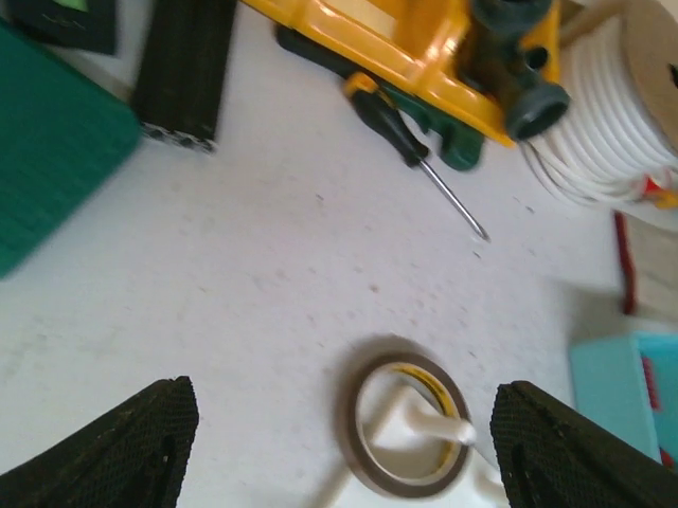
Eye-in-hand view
Which sits closer to the camera, the spot at pixel column 574, row 387 or the spot at pixel column 249, row 453, in this frame?
Answer: the spot at pixel column 249, row 453
Where along the depth axis is the spot at pixel column 211, row 76, counting from the camera?
Answer: around 30.2 centimetres
What depth would a depth sensor at the camera report for the spot at pixel column 452, row 425?
Answer: around 26.6 centimetres
